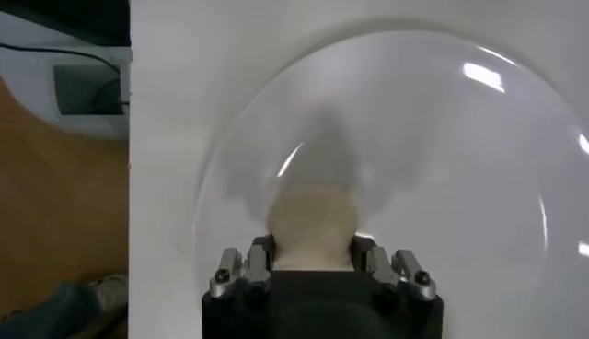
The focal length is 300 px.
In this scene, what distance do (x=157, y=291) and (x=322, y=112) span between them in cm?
20.1

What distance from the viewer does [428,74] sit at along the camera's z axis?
9.17 inches

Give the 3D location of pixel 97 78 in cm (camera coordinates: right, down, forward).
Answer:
(-50.0, -22.9, 74.4)

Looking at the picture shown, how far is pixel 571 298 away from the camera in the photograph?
246 mm

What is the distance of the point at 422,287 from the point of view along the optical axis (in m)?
0.146

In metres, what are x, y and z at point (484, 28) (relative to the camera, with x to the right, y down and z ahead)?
(0.153, -0.117, 0.244)

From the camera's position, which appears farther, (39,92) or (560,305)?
(39,92)

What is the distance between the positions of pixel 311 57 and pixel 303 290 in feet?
0.534

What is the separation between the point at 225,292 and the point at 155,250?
0.138m

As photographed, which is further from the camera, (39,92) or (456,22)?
(39,92)

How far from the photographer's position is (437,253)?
0.816 ft

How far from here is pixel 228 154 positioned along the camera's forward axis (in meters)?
0.226

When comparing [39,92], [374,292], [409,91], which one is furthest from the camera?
[39,92]

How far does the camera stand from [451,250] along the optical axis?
24.9cm

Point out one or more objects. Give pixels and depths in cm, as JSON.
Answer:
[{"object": "baozi", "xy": [313, 219], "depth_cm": 22.1}, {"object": "plate", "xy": [433, 137], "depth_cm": 24.2}]

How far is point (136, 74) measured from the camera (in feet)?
0.810

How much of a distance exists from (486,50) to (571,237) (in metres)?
0.165

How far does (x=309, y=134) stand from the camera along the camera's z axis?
0.239 metres
